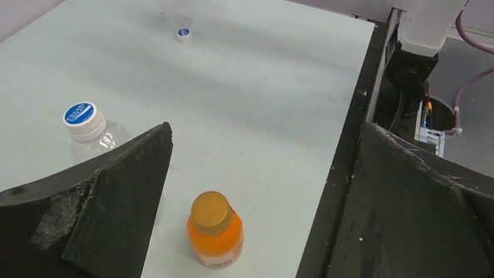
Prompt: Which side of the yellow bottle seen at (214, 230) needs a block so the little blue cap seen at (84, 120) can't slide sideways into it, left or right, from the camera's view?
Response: left

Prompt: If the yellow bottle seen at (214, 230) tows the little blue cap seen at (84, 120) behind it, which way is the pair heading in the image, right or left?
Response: right

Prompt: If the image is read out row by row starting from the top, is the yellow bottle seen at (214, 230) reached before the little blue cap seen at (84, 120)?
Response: no

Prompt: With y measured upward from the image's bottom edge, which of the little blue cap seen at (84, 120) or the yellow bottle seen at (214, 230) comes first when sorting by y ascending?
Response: the yellow bottle

